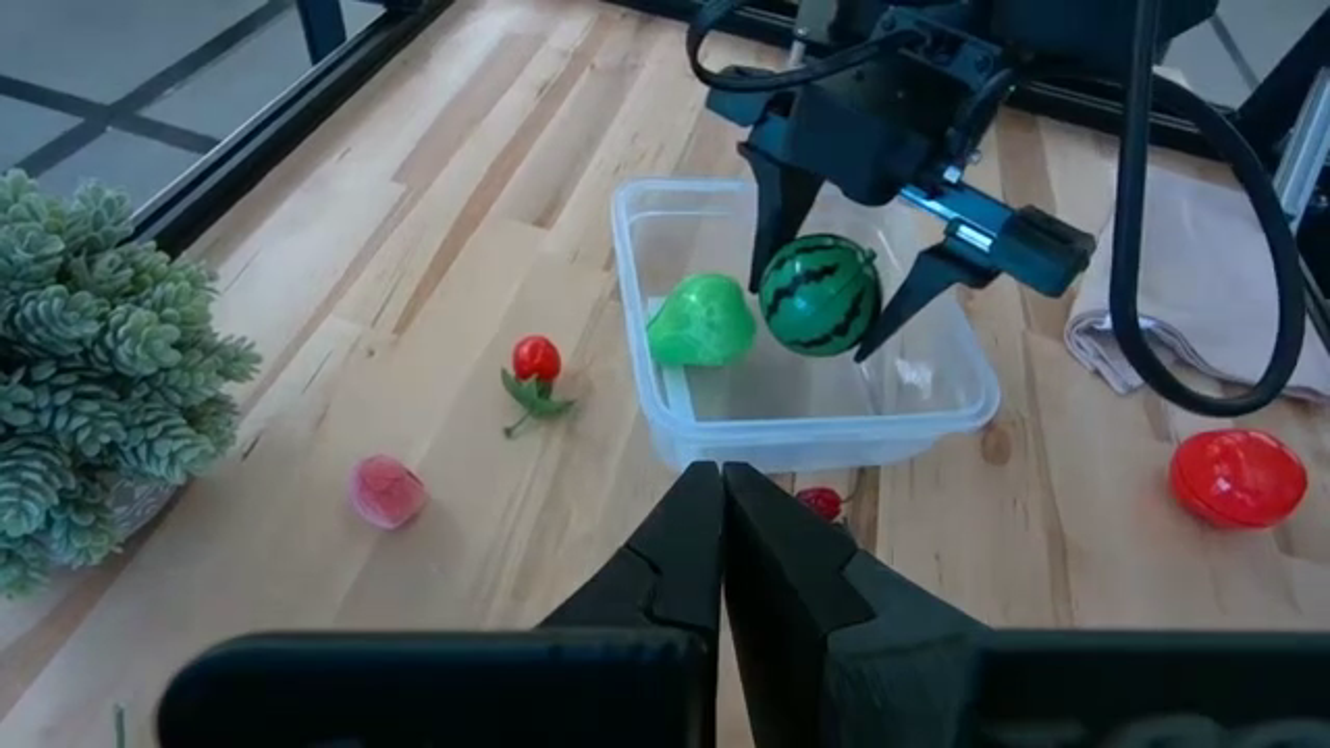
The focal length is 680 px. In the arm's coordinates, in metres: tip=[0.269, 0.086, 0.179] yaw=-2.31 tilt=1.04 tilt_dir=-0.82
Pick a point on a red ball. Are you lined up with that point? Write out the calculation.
Red ball: at (1235, 470)
Spot straight below the gripper: below the picture
Offset right in the picture ≈ 0.306 m
Offset up in the picture ≈ 0.129 m
Picture right, in the arm's axes = (cos(yaw), sin(yaw)) = (cos(-2.31), sin(-2.31)) = (-0.674, -0.739)
Picture up, in the arm's axes = (-sin(yaw), cos(yaw)) = (0.739, -0.674)
Move = offset right · picture right + offset up · picture up = 0.306 · (-0.674, -0.739) + 0.129 · (0.739, -0.674) = (-0.111, -0.313) m
New position = tip + move = (0.269, 0.086) + (-0.111, -0.313) = (0.158, -0.227) m
Distance to move = √((-0.111)² + (-0.313)²) = 0.332 m
Lined up (within 0.02 m)? 0.332 ≥ 0.02, so no
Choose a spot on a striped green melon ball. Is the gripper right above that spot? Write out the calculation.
Striped green melon ball: at (819, 291)
Spot straight below the gripper: below the picture
Offset right in the picture ≈ 0.073 m
Offset up in the picture ≈ 0.175 m
Picture right, in the arm's axes = (cos(yaw), sin(yaw)) = (cos(-2.31), sin(-2.31)) = (-0.674, -0.739)
Picture up, in the arm's axes = (-sin(yaw), cos(yaw)) = (0.739, -0.674)
Move = offset right · picture right + offset up · picture up = 0.073 · (-0.674, -0.739) + 0.175 · (0.739, -0.674) = (0.080, -0.172) m
New position = tip + move = (0.269, 0.086) + (0.080, -0.172) = (0.349, -0.086) m
Distance to move = √(0.080² + (-0.172)²) = 0.190 m
Lined up (within 0.02 m)? 0.190 ≥ 0.02, so no
